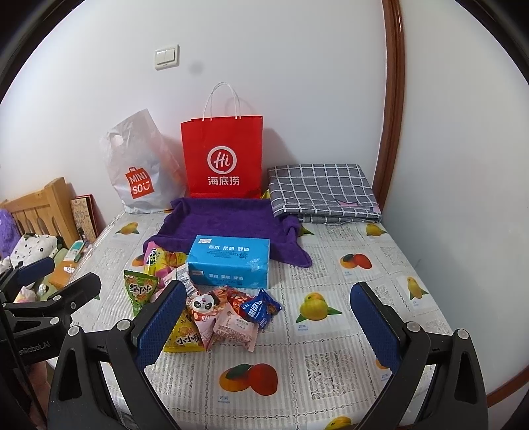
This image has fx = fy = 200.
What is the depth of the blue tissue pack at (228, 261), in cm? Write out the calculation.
Actual span ≈ 15.2 cm
Edges: (186, 259), (268, 264)
Span in pixels = √((268 − 186)² + (264 − 259)²) = 82 px
Depth = focal length × actual span ÷ span in pixels = 200 × 15.2 ÷ 82 = 37.1 cm
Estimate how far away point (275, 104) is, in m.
0.582
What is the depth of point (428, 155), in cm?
46.4
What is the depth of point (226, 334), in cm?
25.8
